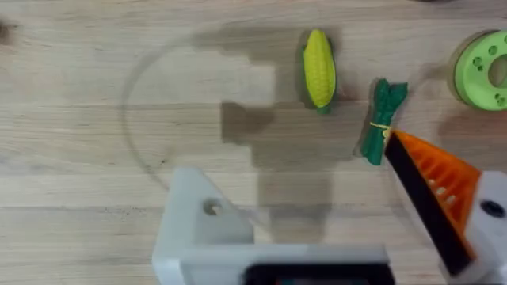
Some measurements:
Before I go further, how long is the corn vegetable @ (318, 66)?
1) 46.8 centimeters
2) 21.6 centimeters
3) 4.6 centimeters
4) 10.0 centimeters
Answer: 4
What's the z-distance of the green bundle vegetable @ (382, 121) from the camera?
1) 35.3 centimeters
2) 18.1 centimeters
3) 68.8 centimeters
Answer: 1
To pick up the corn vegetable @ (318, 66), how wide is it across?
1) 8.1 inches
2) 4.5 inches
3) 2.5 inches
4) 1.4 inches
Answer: 4
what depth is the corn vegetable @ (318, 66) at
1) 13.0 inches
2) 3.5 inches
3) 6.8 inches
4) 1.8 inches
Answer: 1
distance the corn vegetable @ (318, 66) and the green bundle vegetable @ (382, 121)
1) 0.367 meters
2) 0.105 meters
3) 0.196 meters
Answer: 2
